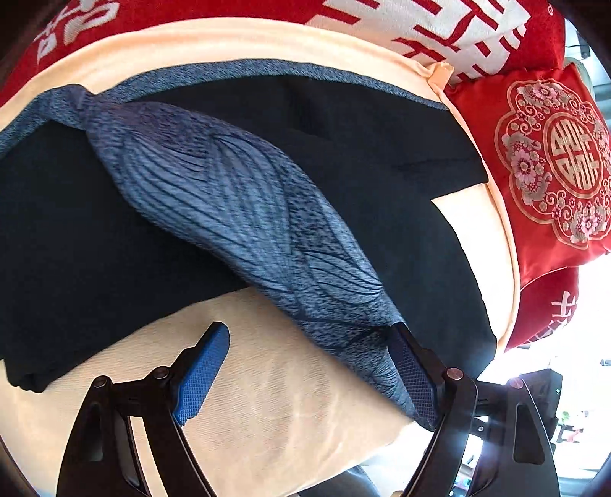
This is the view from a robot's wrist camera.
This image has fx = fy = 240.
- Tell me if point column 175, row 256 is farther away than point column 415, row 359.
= Yes.
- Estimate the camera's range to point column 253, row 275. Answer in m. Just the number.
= 0.111
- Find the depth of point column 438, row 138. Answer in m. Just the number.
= 0.226
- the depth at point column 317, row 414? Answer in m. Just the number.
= 0.123
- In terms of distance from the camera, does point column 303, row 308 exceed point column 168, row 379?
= Yes.
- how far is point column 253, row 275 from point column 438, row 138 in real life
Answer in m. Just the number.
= 0.269
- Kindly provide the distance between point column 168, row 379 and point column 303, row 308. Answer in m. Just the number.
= 0.073
